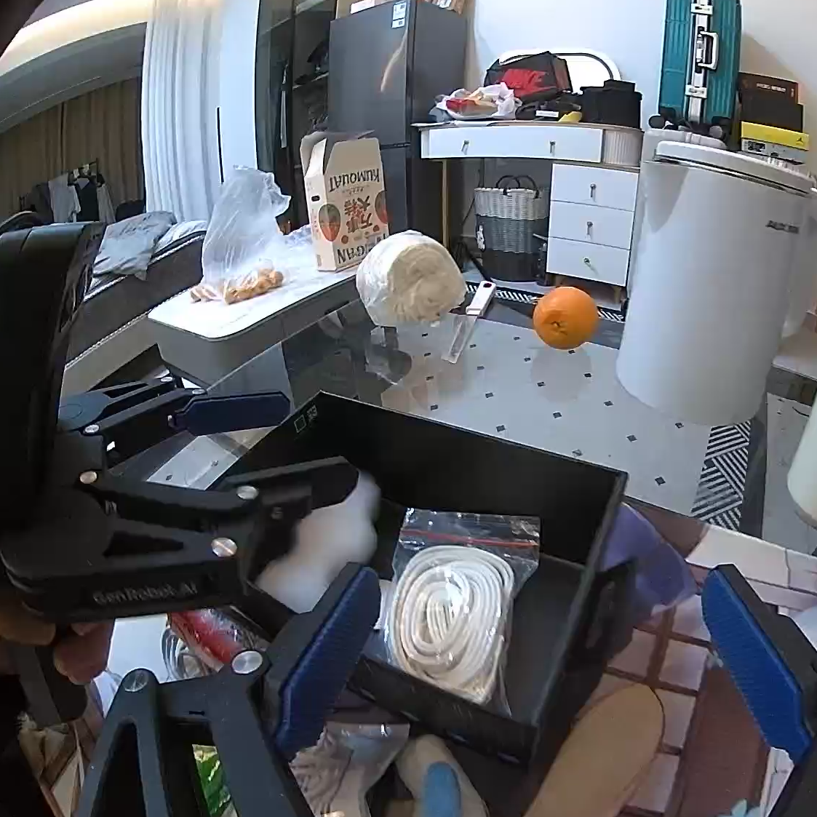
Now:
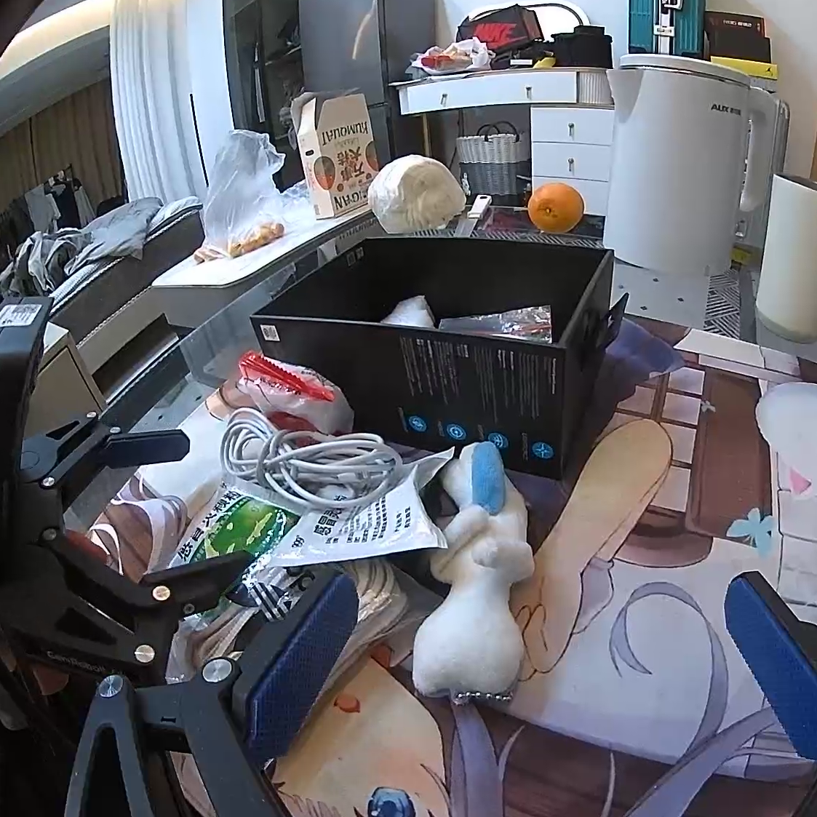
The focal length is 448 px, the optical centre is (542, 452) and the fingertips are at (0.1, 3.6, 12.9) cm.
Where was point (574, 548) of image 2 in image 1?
out of view
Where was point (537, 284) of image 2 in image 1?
[528, 490]
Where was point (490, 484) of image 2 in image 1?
[444, 815]
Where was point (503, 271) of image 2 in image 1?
[489, 464]
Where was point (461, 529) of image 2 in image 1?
out of view
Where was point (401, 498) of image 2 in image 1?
out of view
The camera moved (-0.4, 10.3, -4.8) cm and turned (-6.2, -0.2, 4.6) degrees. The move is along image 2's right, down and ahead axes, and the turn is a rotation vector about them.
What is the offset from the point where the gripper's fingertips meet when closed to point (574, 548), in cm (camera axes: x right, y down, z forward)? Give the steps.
In image 1: out of view, so can't triangulate
Estimated depth ≈ 18.8 cm
Right of the camera = (x − centre x) × depth / focal length = (574 − 542) × 18.8 / 448 = 1.3 cm
Down from the camera = (y − centre y) × depth / focal length = (548 − 452) × 18.8 / 448 = 4.0 cm
From the fingertips = (right, down, depth) − fingertips = (1.3, 4.0, 18.8) − (0.1, 3.6, 12.9) = (1.2, 0.4, 5.9) cm
If I closed now, would that point be between the fingertips? no
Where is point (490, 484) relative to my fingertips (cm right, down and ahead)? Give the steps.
In image 1: (444, 815)
Lens distortion: too large to triangulate
Estimated depth ≈ 17.8 cm
Right of the camera = (x − centre x) × depth / focal length = (490 − 542) × 17.8 / 448 = -2.1 cm
Down from the camera = (y − centre y) × depth / focal length = (484 − 452) × 17.8 / 448 = 1.3 cm
From the fingertips = (right, down, depth) − fingertips = (-2.1, 1.3, 17.8) − (0.1, 3.6, 12.9) = (-2.2, -2.3, 4.9) cm
If I closed now, would that point be between the fingertips? no
